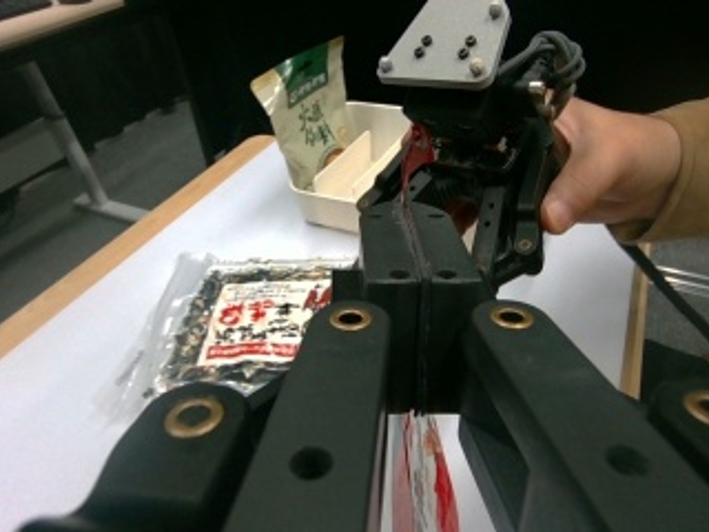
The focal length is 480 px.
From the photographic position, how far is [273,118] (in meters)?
0.478

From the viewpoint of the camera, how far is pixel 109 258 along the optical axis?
1.888 feet

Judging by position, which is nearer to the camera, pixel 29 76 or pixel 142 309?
pixel 142 309

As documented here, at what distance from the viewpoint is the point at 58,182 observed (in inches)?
86.15

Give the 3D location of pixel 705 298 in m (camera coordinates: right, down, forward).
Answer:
(1.000, 0.091, 1.328)

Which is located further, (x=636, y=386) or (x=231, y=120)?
(x=231, y=120)

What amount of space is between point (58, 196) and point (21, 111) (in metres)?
0.355

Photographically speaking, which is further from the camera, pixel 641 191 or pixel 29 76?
pixel 29 76

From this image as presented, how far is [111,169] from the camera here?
7.315 ft

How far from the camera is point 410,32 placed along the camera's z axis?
22.7cm

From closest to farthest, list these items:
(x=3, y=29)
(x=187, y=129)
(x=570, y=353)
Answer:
(x=570, y=353), (x=3, y=29), (x=187, y=129)

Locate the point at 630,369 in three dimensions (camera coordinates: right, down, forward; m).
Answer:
(0.220, 0.082, 0.375)

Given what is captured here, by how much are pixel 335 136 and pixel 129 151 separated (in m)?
2.138

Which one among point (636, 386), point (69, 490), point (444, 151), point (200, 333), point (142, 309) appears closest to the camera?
point (444, 151)

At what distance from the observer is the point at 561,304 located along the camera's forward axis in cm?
42.6

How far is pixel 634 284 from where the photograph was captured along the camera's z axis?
0.443m

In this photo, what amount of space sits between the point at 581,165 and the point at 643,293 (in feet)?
0.917

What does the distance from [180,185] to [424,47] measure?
198.6cm

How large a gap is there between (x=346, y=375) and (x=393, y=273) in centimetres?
2.9

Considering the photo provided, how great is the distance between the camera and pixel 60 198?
81.83 inches

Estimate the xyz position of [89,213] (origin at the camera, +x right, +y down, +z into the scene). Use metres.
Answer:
(-1.068, -0.211, 1.957)

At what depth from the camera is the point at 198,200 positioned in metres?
0.663

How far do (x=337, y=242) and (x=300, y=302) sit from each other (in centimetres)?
11.3
